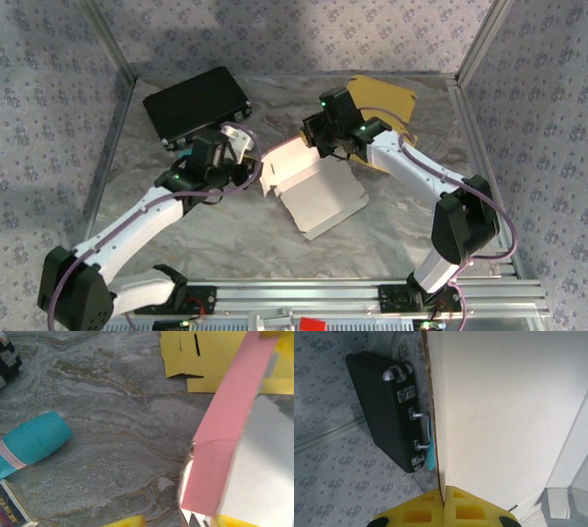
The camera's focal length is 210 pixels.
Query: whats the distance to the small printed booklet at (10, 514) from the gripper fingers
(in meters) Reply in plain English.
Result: The small printed booklet at (10, 514) is 0.210m away.
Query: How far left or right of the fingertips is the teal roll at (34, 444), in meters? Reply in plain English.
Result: 0.154m left, more or less.
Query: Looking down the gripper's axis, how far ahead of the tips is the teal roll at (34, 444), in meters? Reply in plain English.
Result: Roughly 0.136m.
